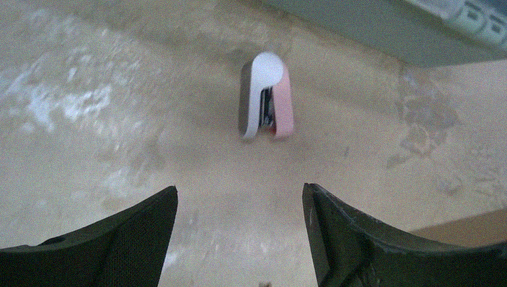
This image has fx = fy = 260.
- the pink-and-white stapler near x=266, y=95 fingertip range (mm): 83
